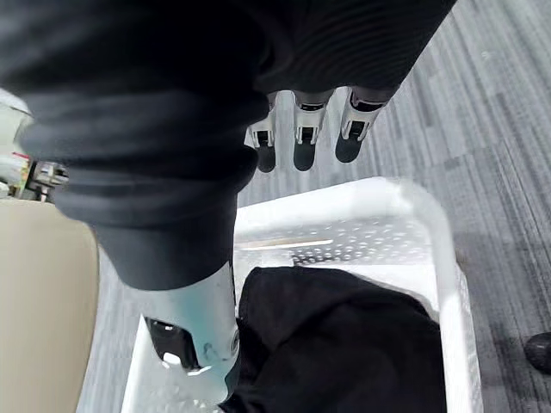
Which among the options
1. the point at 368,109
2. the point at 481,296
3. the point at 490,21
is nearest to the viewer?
the point at 368,109

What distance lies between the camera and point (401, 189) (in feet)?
0.573

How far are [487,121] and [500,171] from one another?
0.123 metres

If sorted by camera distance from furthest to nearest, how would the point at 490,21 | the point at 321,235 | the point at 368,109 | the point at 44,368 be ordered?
the point at 490,21
the point at 44,368
the point at 321,235
the point at 368,109

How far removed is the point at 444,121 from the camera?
62.8 cm

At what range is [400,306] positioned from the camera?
9.19 inches

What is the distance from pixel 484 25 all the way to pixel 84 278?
100.9 cm

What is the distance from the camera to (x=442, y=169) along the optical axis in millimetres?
606

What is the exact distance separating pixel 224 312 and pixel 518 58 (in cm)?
83.1

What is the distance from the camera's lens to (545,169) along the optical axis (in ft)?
1.584

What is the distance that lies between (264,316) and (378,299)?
0.110 m

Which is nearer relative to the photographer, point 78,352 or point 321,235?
point 321,235

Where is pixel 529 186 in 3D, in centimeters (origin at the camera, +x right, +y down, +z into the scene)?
(50.1, -5.9, 49.4)

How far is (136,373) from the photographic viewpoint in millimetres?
257

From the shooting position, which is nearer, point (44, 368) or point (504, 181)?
point (44, 368)

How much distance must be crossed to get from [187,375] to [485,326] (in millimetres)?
621

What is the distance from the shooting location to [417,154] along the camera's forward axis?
654mm

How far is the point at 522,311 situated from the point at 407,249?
0.435m

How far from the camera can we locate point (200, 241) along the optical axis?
0.173ft

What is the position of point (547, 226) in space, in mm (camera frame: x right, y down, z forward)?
(505, 18, 460)

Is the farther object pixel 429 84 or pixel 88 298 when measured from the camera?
pixel 429 84

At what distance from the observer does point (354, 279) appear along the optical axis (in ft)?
0.856

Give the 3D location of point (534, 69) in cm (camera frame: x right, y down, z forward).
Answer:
(56.0, -31.2, 53.0)
